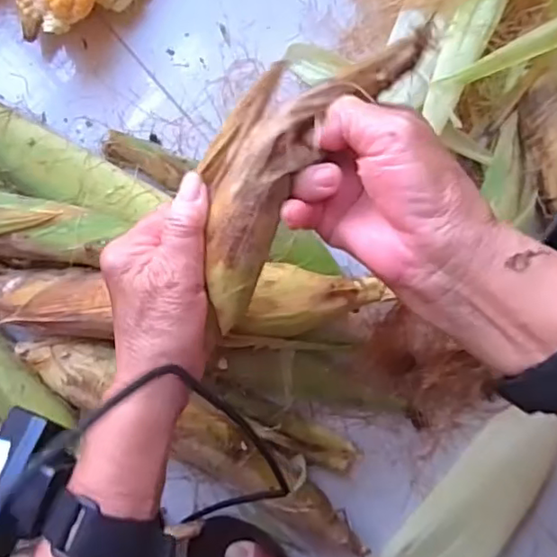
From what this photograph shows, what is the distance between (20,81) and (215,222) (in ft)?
0.876

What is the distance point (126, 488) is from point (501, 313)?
7.50 inches

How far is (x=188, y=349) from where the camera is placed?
30.0cm

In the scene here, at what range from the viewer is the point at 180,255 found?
0.292 metres

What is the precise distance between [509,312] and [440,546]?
12.26 inches

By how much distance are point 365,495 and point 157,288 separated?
301 millimetres

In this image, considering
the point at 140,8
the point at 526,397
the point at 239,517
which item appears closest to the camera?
the point at 526,397

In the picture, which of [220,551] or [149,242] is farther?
[220,551]

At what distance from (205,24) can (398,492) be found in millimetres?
413

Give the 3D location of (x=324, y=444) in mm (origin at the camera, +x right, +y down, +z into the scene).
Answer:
(32, 123, 466)

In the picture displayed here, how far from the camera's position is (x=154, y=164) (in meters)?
0.437

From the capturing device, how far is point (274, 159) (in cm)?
28.4

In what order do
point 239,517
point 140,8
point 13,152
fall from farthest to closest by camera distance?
1. point 239,517
2. point 140,8
3. point 13,152

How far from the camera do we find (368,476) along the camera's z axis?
0.506 metres

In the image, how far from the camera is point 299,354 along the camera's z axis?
45.6cm

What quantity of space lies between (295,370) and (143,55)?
0.921 feet

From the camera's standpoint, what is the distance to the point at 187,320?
29.7cm

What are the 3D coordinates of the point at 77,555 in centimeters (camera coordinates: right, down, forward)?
(-9.3, 12.7, 27.4)

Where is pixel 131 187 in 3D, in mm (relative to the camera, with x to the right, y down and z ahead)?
(-109, -68, 420)

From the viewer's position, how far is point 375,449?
0.508 metres

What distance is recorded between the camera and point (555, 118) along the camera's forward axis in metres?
0.462

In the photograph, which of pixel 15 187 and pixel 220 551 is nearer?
pixel 15 187
